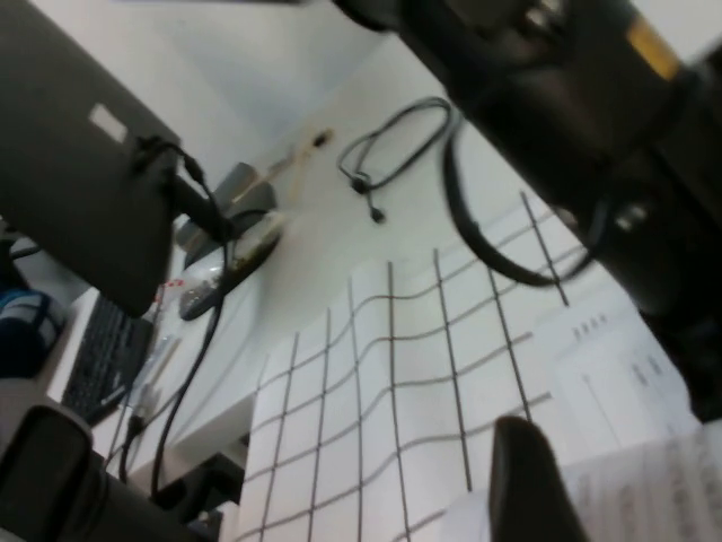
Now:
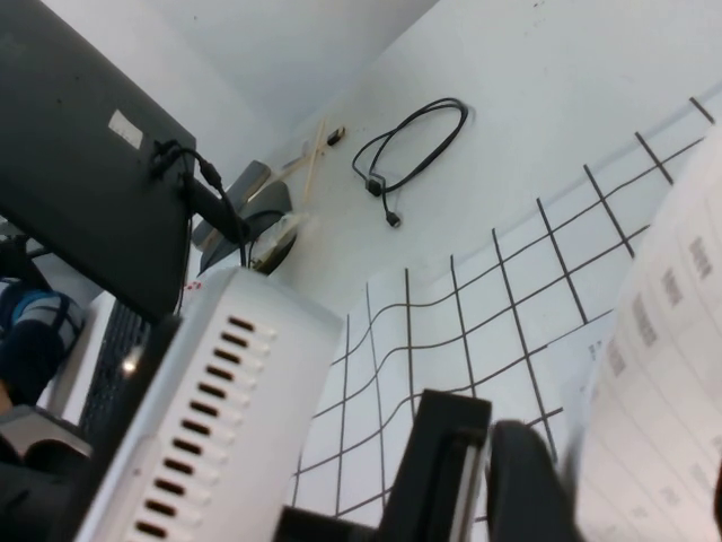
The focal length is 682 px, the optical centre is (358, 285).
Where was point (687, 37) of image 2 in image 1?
[672, 33]
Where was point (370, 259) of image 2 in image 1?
[354, 254]
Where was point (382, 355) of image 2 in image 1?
[364, 346]
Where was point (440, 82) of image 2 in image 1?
[425, 83]
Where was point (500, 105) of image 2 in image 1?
hidden
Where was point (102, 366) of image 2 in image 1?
[79, 364]
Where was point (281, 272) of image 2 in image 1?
[264, 270]
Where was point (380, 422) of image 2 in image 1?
[359, 414]
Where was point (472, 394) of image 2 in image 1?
[453, 384]
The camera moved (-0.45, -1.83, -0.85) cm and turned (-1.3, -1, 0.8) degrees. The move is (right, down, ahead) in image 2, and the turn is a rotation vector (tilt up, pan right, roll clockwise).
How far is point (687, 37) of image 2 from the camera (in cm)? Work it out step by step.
In image 1: (672, 33)
Lens distortion: small
With the camera's turn undone = (672, 33) rotated by (1.3, 1, -0.8) degrees = (686, 9)
Disparity in y = 9 - 37 = -28 px
Pixels from centre = 9 - 285 = -276 px
Depth = (focal length * move down - pixels from centre * move ahead) / disparity = (682 * (-1.83) - (-276) * (-0.85)) / (-28) = (-1248.06 - 234.6) / (-28) = -1482.66 / (-28) = 53.0 cm
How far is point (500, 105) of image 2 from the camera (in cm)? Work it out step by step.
In image 1: hidden, so can't triangulate
Estimated depth: about 66.3 cm
